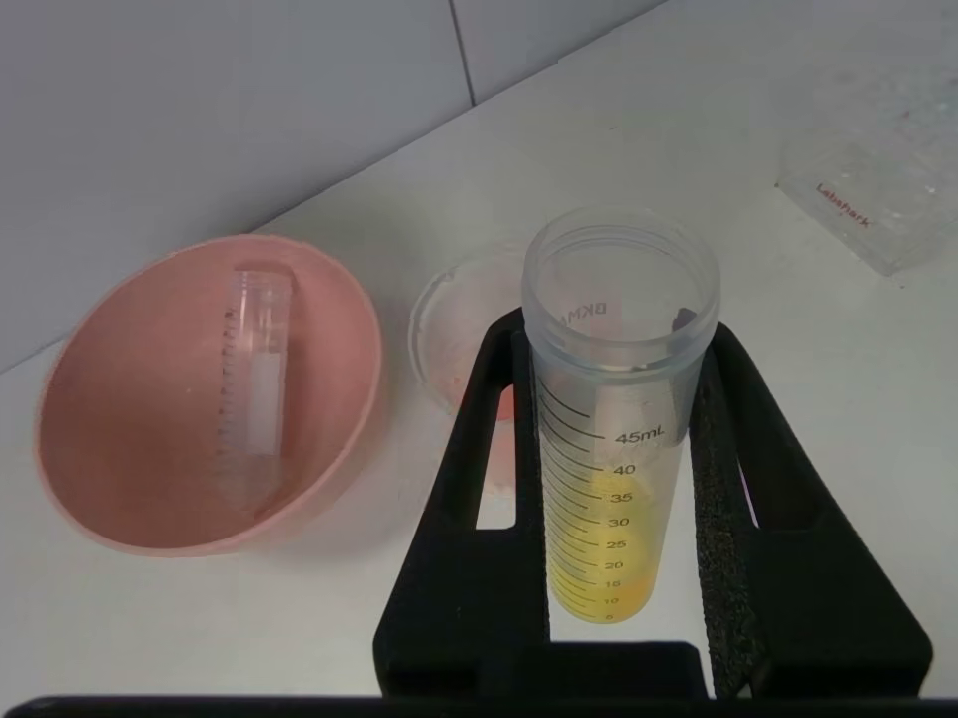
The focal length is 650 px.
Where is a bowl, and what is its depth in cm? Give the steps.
Location: (120, 500)
Opposite edges: (80, 525), (340, 265)
Size in pixels = sqrt((340 - 80)^2 + (525 - 265)^2) = 368 px
True size: about 14.8 cm
Depth = focal length * true size / size in pixels = 650 * 14.8 / 368 = 26.1 cm
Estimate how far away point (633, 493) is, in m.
0.122
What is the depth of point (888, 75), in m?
0.419
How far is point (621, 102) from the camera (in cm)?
42.8
